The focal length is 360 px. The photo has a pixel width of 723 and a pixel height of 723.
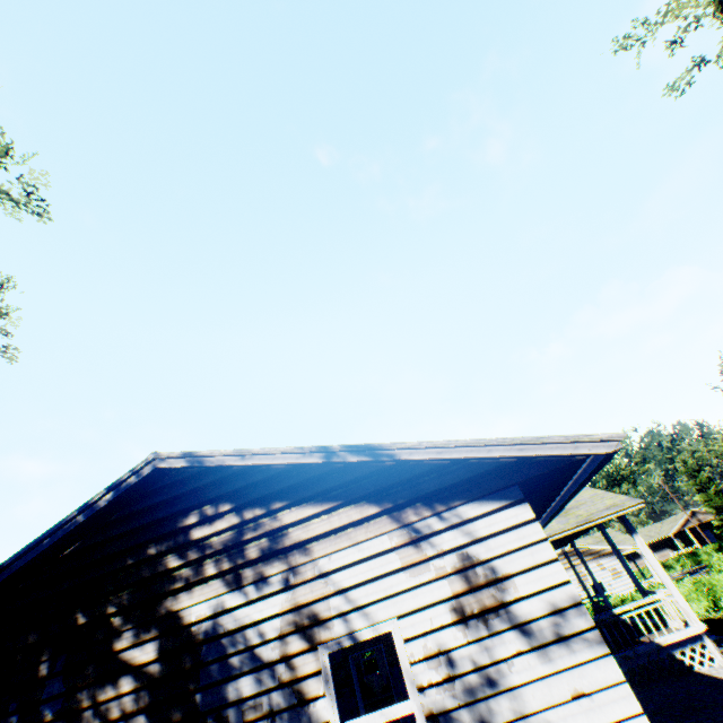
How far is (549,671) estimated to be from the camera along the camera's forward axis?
3.84 meters

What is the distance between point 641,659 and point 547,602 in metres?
10.9

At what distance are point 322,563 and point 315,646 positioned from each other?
905mm

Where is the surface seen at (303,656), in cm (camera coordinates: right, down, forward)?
(-71, 363, 444)

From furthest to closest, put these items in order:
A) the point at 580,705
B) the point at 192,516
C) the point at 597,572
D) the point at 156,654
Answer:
1. the point at 597,572
2. the point at 192,516
3. the point at 156,654
4. the point at 580,705

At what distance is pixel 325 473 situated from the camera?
5648mm

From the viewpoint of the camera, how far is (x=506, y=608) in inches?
166

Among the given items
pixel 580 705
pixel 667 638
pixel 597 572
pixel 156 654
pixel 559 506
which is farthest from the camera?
pixel 597 572

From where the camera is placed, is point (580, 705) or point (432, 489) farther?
point (432, 489)

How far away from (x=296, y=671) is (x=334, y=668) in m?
10.4

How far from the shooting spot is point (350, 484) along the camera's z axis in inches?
215

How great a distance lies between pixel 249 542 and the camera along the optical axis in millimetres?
5359

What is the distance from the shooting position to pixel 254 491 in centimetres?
577

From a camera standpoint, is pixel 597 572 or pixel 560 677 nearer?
pixel 560 677

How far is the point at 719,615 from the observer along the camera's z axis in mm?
19078

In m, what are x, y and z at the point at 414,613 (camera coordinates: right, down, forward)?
(0.64, 3.07, 4.40)

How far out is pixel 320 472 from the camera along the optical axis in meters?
5.68

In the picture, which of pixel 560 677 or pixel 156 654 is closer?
pixel 560 677

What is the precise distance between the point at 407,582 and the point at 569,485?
10.6ft

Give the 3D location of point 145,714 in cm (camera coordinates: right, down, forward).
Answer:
(-270, 441, 451)

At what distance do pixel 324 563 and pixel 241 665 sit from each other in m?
1.52

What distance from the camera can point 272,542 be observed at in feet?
17.3

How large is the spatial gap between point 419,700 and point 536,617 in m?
1.58
